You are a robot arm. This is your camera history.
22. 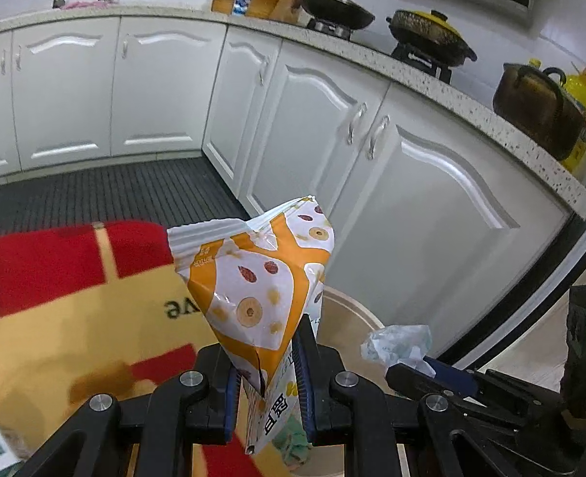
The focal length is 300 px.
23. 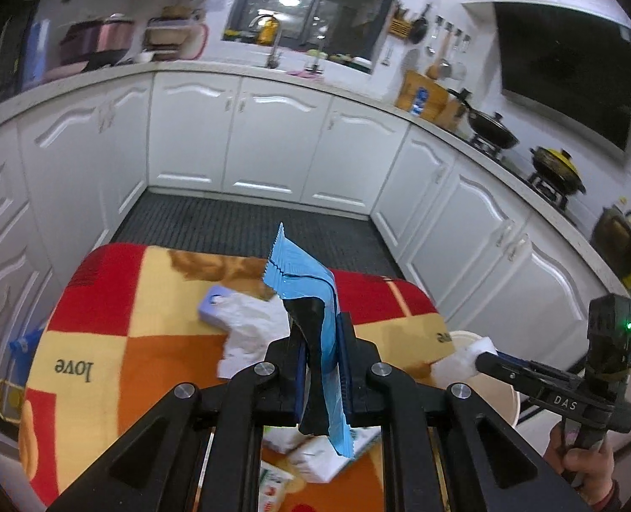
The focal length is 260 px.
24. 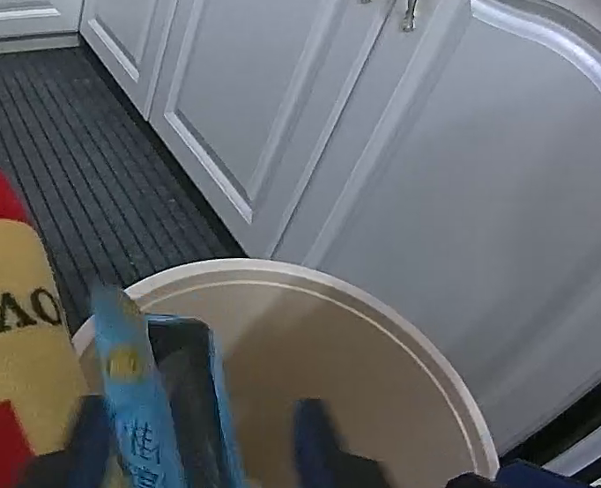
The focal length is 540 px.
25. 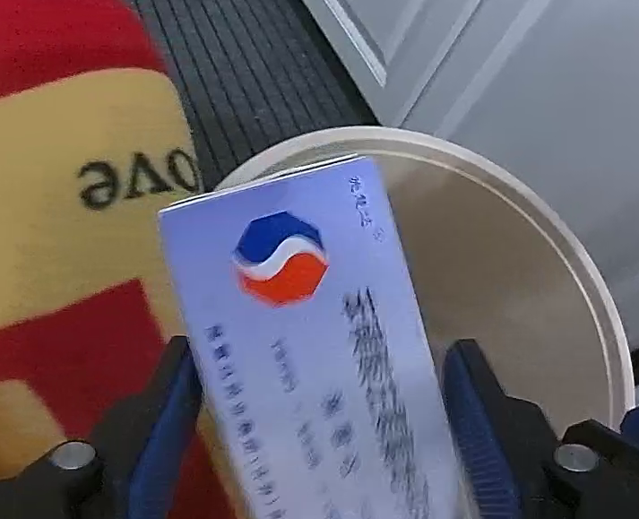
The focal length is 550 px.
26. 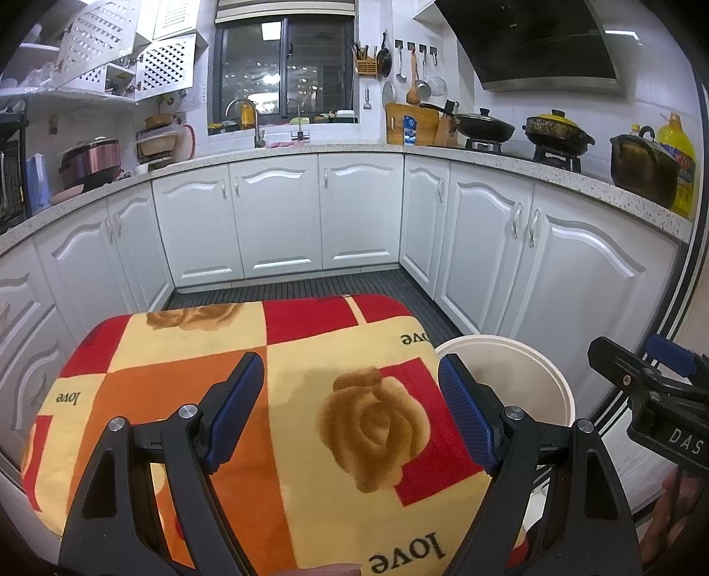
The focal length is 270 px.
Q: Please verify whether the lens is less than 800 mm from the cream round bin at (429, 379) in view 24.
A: Yes.
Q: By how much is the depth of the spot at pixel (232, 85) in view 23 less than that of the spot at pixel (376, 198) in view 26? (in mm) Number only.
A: 435
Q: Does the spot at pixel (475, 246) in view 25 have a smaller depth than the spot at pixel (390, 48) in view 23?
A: Yes.
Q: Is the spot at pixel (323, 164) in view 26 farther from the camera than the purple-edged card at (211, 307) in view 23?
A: Yes.
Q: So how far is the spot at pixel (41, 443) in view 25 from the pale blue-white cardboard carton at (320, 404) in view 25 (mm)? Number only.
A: 80
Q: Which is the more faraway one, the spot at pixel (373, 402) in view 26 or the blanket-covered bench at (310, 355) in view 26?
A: blanket-covered bench at (310, 355) in view 26
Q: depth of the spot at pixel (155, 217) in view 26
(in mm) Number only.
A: 1144
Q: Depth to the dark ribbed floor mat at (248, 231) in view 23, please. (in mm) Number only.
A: 1263
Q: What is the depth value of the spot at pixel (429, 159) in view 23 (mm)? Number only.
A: 1098
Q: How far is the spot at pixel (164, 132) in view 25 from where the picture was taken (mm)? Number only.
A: 186
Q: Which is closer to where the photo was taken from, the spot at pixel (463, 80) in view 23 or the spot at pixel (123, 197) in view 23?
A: spot at pixel (123, 197) in view 23
